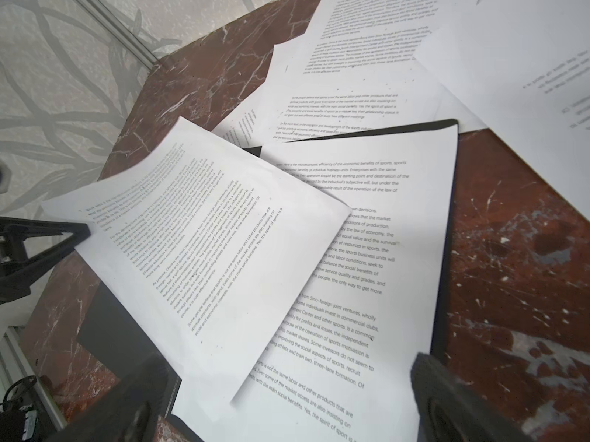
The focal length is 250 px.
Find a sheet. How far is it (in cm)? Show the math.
Location: (212, 234)
Opposite edges: (127, 310), (295, 178)
Apparent span = √((295 - 127)² + (310 - 178)²) = 214 px
Real span ≈ 22.4 cm
Depth = focal length × real span / apparent span = 250 × 22.4 / 214 = 26.2 cm
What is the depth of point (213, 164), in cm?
32.2
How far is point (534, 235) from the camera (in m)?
0.16
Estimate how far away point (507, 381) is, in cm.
14.5
